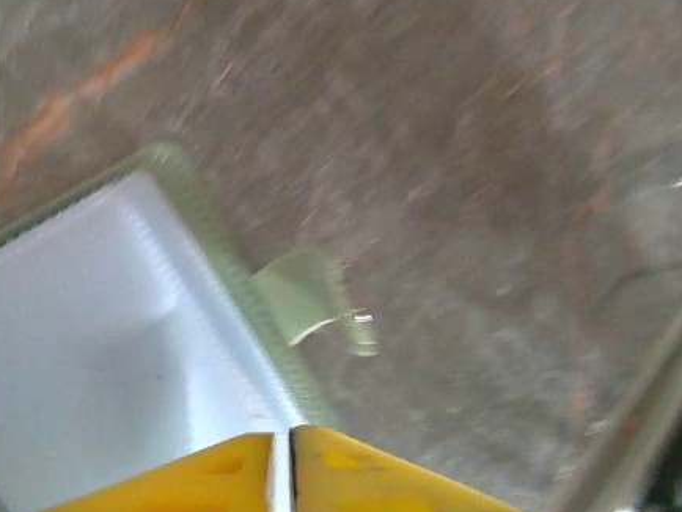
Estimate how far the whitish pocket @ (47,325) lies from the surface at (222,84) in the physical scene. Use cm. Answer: 7.8 cm
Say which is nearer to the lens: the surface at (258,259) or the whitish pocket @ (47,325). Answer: the whitish pocket @ (47,325)
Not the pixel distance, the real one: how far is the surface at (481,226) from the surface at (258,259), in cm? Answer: 10.3 cm
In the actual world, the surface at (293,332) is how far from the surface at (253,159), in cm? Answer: 4.7 cm
